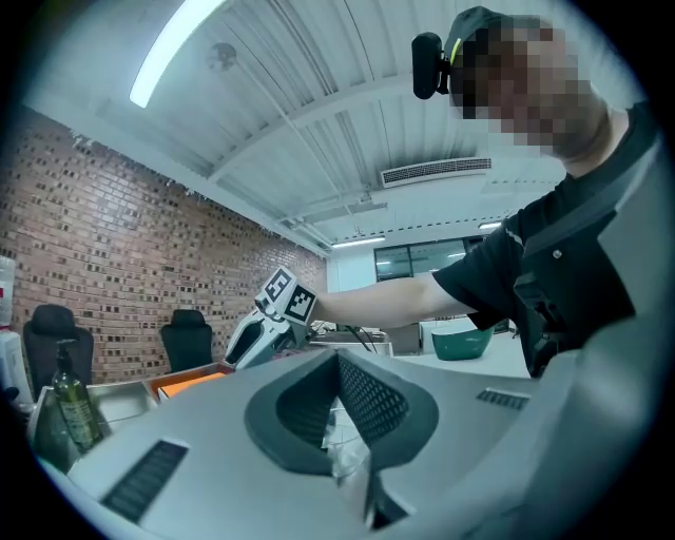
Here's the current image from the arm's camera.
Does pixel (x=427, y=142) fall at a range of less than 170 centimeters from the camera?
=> No
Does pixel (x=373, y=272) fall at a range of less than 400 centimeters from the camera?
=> No
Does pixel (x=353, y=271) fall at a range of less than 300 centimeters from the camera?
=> No
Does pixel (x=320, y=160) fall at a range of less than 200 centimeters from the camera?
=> No
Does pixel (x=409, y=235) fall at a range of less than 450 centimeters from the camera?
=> No
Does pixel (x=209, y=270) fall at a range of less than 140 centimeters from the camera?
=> No
